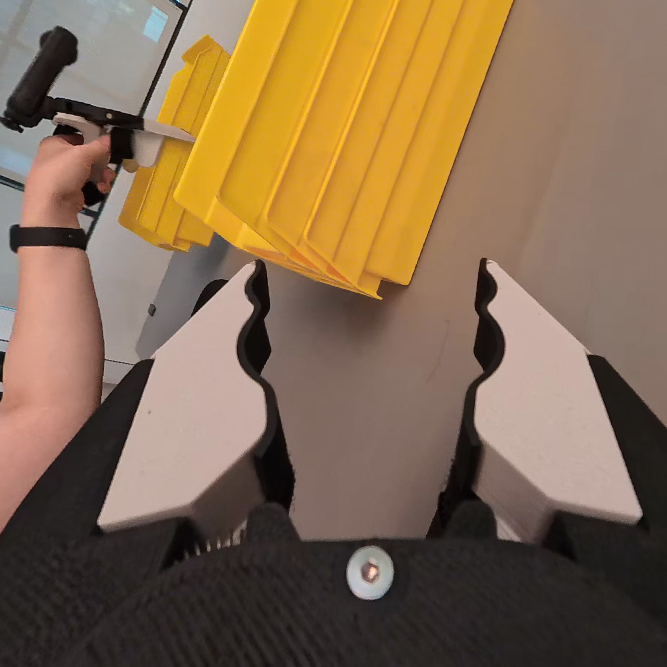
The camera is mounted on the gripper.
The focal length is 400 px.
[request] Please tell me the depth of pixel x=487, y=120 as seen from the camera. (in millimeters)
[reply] Estimated at 274 mm.
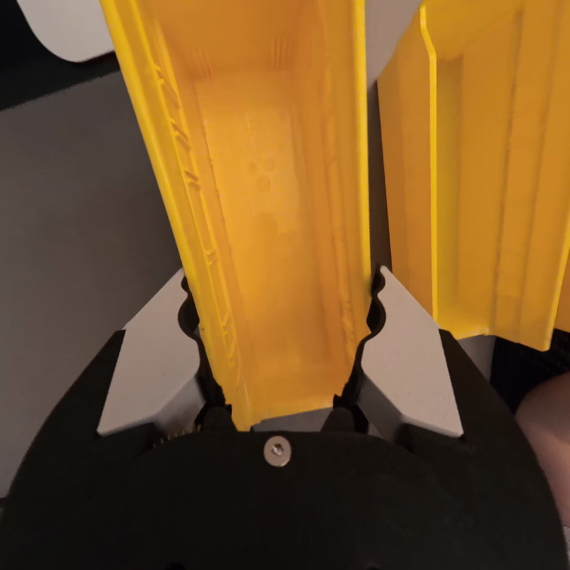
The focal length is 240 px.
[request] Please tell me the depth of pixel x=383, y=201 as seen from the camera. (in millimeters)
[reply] Estimated at 265 mm.
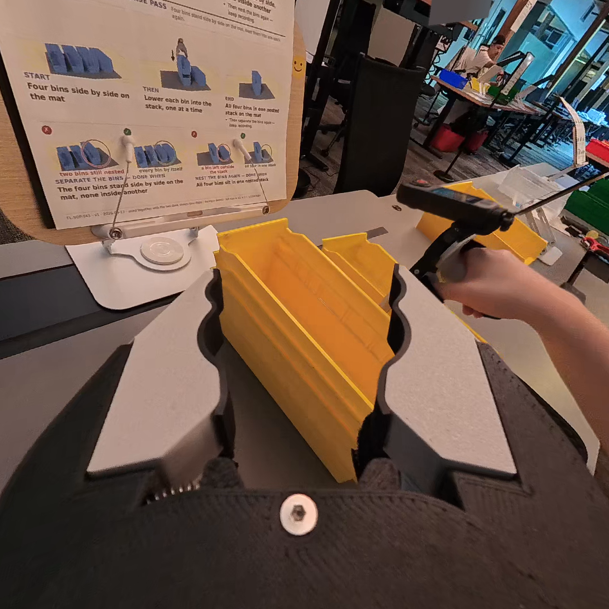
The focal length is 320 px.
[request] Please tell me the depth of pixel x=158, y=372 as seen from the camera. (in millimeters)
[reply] Estimated at 82 mm.
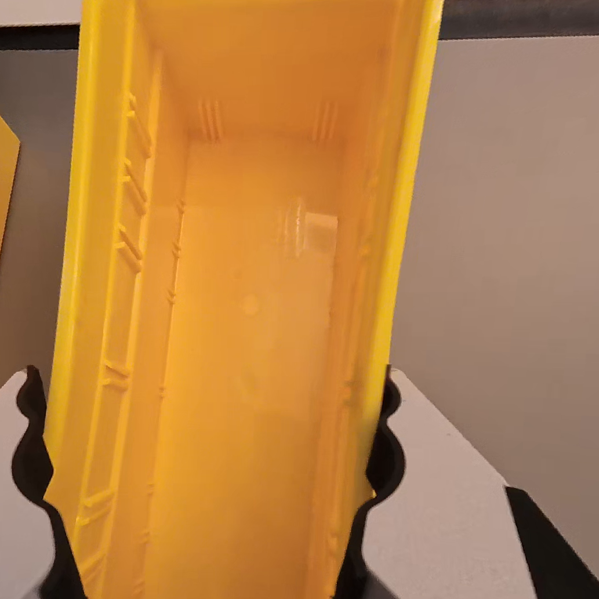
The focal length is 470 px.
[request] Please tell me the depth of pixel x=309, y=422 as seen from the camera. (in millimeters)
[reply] Estimated at 226 mm.
